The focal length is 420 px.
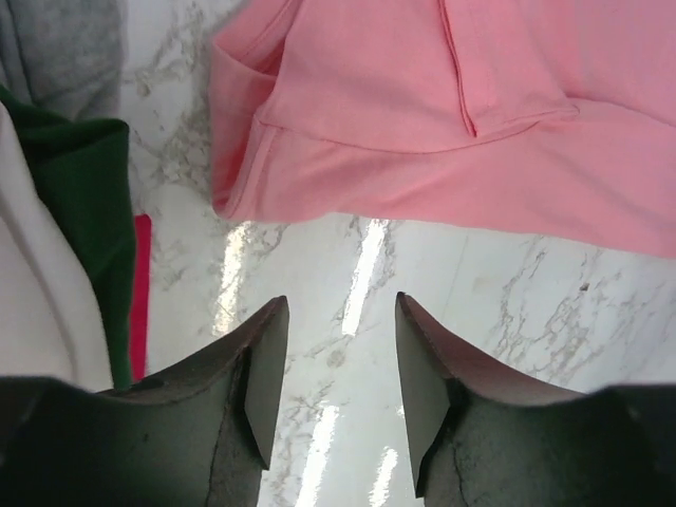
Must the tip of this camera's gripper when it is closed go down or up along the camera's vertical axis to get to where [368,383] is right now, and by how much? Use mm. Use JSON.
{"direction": "down", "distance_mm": 68}

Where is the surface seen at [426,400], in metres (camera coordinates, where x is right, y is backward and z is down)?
(0.019, -0.095, 0.034)

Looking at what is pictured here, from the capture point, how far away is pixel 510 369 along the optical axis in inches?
3.33

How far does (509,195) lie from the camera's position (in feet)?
0.930

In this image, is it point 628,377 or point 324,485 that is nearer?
point 324,485

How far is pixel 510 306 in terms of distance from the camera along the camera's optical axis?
12.77 inches

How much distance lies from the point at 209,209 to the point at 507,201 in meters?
0.198

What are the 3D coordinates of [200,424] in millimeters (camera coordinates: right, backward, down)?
(-22, -61, 25)

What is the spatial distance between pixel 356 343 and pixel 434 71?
16.7cm

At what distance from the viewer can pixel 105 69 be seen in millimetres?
149

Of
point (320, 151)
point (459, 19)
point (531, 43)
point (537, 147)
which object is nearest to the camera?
point (320, 151)

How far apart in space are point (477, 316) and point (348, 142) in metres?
0.175

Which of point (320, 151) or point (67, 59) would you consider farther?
point (320, 151)

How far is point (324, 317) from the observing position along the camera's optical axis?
0.245m

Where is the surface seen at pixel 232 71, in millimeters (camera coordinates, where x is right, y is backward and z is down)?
(-48, -176, -79)

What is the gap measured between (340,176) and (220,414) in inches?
6.01

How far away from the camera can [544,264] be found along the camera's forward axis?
32.8cm

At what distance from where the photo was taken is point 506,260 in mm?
305

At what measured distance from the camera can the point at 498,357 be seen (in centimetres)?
33.9

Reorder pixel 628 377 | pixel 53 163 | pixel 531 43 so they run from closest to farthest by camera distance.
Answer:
pixel 53 163 → pixel 531 43 → pixel 628 377

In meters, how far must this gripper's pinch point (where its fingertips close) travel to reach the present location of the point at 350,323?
0.109

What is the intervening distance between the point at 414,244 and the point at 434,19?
12.5 centimetres

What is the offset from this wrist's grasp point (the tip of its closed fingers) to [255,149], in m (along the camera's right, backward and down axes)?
(-0.035, -0.023, -0.062)

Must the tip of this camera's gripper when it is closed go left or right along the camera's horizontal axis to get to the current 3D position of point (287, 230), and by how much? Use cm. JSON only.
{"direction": "left", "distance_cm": 2.8}

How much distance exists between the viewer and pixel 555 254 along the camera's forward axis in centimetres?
33.0

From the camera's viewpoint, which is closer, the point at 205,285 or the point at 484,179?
the point at 205,285

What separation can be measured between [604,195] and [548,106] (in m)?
0.126
